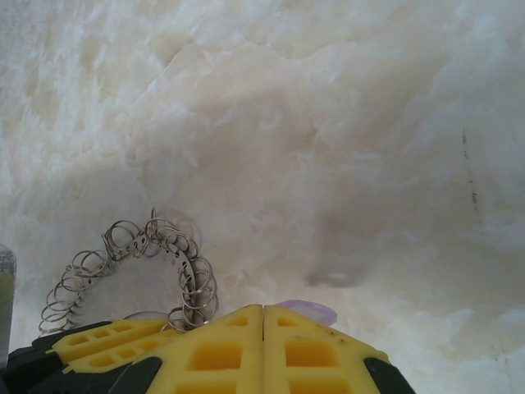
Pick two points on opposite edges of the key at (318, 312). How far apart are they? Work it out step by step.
Physical size ≈ 2.6 cm
Endpoints: (287, 300), (336, 319)
Size in pixels = sqrt((336 - 287)^2 + (319 - 300)^2) = 53 px
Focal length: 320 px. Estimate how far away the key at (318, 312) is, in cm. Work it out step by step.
Depth = focal length * physical size / size in pixels = 320 * 2.6 / 53 = 15.7 cm
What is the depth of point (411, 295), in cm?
13.5
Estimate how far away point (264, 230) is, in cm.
17.9
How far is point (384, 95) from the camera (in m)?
0.151
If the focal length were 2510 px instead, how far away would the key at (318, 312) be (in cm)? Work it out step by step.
Depth = focal length * physical size / size in pixels = 2510 * 2.6 / 53 = 123.1 cm
